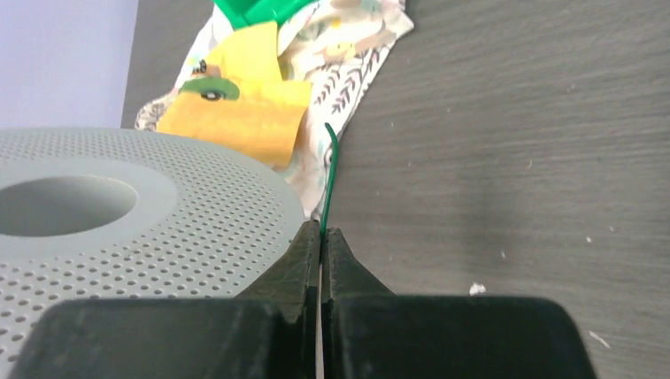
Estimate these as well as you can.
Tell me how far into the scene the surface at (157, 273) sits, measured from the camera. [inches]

4.4 in, roughly.

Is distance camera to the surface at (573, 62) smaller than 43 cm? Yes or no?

yes

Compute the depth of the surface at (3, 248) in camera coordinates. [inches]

Its depth is about 4.3 in.

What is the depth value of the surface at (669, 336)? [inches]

That's 7.1 in.

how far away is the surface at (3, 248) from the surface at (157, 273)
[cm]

It comes to 4.5 cm.

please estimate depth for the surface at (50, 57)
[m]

The surface at (50, 57) sits about 0.621 m away.

